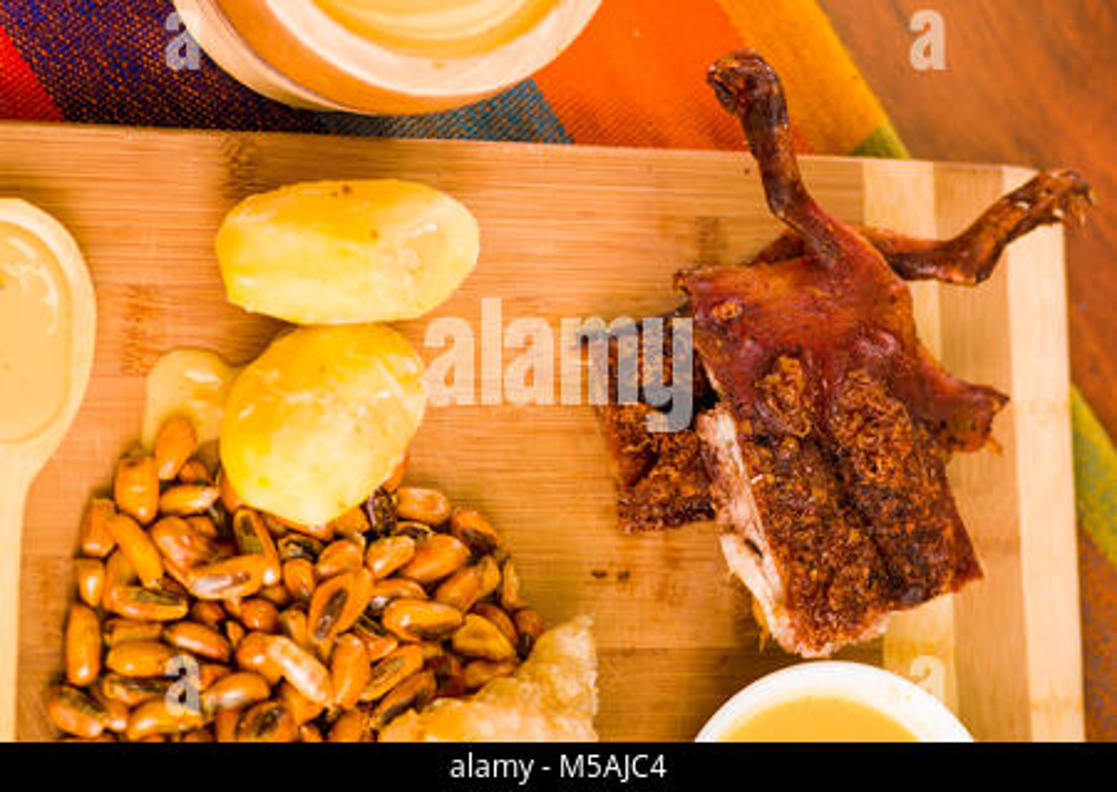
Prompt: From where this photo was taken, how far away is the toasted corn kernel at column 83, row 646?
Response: Around 449 mm

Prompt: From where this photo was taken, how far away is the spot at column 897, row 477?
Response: Around 454 mm

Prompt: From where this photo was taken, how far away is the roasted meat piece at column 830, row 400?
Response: Around 455 mm

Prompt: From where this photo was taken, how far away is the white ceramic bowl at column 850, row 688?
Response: Around 479 mm

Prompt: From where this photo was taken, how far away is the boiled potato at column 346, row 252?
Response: Around 429 mm

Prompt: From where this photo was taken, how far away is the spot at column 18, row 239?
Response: Around 454 mm

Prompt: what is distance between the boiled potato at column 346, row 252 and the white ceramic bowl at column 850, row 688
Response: Around 189 mm

